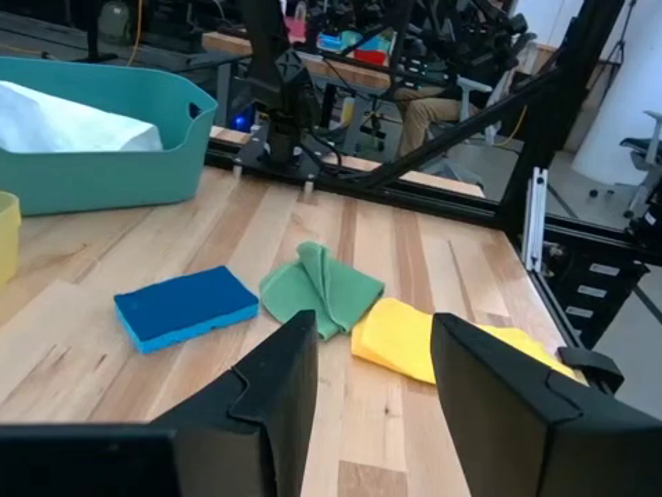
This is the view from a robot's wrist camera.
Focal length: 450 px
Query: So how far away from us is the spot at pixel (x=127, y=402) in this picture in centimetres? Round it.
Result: 32 centimetres
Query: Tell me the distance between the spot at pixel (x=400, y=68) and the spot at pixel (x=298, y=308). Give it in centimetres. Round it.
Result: 180 centimetres
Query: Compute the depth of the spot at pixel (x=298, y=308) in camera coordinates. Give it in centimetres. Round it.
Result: 44 centimetres
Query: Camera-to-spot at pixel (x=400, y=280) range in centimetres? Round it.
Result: 54 centimetres
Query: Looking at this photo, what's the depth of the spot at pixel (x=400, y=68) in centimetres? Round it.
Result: 199 centimetres
